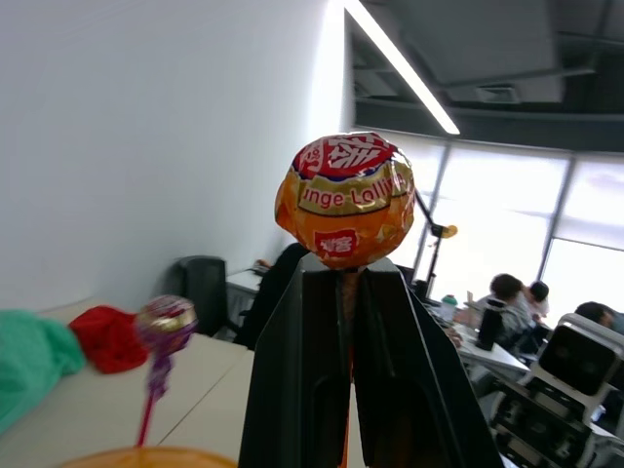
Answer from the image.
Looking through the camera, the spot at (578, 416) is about 24.1 centimeters away.
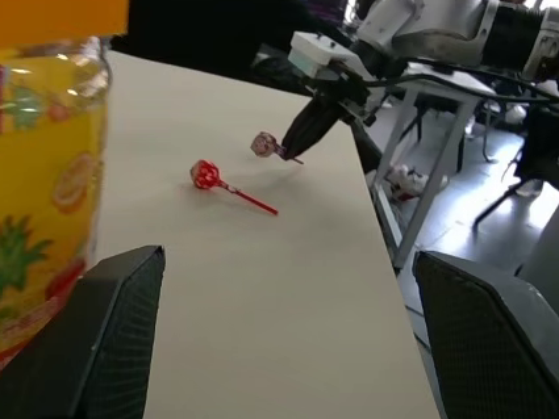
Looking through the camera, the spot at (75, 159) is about 13.2 centimeters away.
